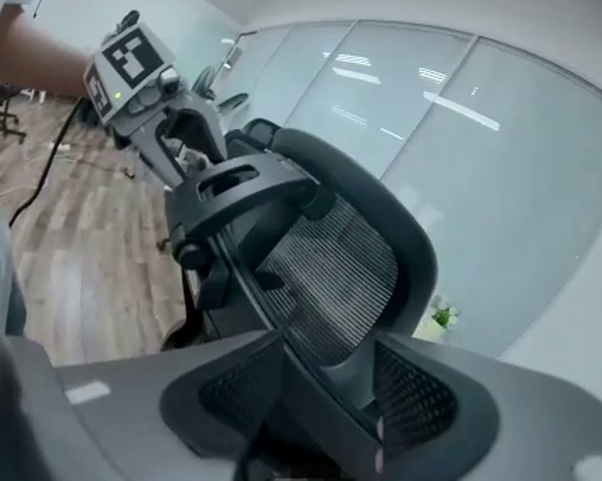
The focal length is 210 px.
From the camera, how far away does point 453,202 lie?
40.72 inches

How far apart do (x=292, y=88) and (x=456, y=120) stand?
178.7 cm

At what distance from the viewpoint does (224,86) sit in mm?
3375

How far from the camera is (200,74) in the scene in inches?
119.87

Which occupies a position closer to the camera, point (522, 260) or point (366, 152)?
point (522, 260)

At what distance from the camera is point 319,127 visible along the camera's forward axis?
69.63 inches

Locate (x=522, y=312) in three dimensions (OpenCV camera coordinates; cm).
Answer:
(116.4, 40.5, 74.0)

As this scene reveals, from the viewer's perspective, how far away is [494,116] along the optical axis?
2.759 feet

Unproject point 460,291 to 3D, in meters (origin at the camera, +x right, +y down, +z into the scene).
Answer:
(0.903, 0.302, 0.985)

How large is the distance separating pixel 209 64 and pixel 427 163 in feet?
16.905

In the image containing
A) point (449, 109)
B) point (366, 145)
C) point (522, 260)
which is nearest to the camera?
point (522, 260)

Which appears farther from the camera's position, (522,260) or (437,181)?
(437,181)

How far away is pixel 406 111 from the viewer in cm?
123.4

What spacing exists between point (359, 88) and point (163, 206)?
2363 mm

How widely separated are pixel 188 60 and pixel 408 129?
5.006 m

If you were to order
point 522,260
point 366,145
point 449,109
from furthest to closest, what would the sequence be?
point 366,145 → point 449,109 → point 522,260

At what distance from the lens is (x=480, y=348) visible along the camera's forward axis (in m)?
0.872

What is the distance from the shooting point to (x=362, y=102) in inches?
58.24

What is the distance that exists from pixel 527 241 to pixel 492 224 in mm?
218

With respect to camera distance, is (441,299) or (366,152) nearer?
(441,299)

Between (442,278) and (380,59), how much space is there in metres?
1.829

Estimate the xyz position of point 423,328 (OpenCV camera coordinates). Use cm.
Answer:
(65.3, 49.2, 98.4)

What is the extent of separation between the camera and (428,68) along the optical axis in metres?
1.106
